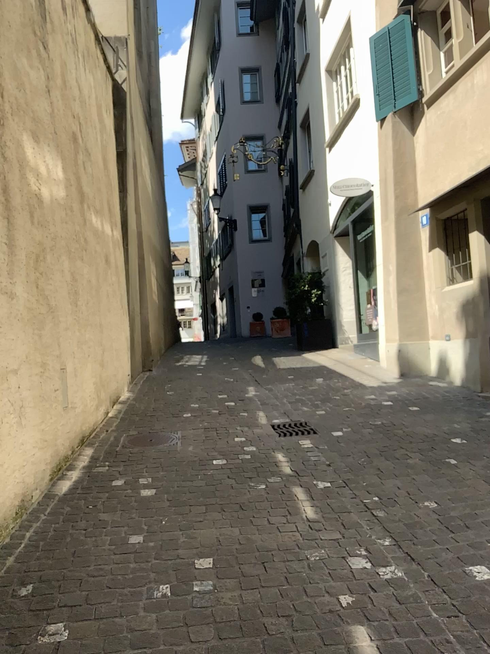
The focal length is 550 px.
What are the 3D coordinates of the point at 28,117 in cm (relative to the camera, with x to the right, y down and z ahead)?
(-157, -149, 395)

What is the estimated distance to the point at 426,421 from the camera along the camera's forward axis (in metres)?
4.97

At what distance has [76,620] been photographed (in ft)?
7.18

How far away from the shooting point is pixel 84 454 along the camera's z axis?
4.28m

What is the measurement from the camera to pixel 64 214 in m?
4.69

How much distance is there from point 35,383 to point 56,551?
3.91ft

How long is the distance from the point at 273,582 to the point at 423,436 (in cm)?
250

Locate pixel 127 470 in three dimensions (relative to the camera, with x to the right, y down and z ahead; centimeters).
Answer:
(-86, 105, 396)

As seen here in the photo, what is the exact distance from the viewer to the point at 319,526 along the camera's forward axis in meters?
3.03

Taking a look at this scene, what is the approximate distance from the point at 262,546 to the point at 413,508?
1.01 m

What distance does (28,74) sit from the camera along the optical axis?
4.11m

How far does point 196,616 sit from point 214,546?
575mm

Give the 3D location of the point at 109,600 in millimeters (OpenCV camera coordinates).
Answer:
(-578, 1166, 2328)

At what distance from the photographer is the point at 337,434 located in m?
4.80

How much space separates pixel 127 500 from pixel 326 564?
137 centimetres

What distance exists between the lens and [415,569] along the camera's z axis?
2.57 metres

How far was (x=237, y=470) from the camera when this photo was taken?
156 inches
